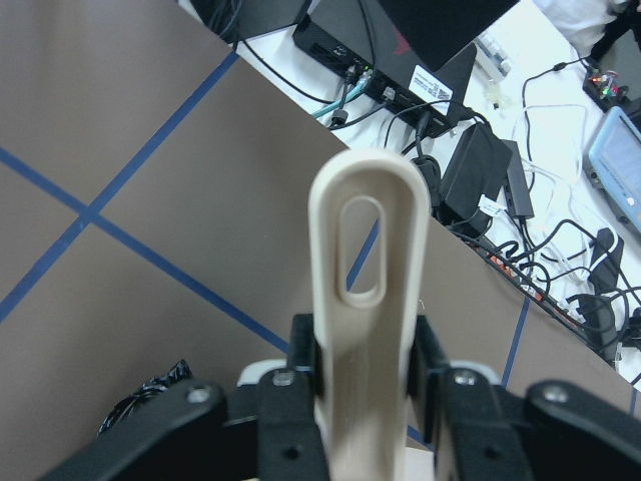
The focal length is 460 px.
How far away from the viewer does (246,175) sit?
20.06 inches

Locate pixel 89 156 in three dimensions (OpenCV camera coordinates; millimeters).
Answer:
(-218, -76, 429)

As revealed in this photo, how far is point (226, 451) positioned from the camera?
0.10 meters

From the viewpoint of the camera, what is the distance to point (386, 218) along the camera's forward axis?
137 mm

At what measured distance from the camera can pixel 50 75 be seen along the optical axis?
1.414ft

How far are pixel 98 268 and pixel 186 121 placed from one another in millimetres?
182

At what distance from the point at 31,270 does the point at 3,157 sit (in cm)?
10.1

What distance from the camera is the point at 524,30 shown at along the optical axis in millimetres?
1283

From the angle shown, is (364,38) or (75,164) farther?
(364,38)

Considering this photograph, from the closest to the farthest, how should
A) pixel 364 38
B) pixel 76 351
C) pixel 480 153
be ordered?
pixel 76 351, pixel 364 38, pixel 480 153

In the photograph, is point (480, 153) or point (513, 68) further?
point (513, 68)

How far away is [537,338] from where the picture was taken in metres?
0.69

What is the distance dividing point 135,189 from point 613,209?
47.43 inches

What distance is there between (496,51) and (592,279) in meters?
0.56

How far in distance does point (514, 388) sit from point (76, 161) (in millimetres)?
596

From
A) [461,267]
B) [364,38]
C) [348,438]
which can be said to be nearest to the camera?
[348,438]

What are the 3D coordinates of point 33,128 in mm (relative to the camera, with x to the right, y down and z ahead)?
(-258, -98, 409)

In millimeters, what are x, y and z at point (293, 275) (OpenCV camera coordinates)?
(-33, 38, 497)

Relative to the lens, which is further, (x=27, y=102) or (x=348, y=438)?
(x=27, y=102)

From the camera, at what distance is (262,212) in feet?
1.65

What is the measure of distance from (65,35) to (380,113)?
0.53 metres

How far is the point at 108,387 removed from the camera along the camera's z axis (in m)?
0.38

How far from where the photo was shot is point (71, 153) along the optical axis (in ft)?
1.38
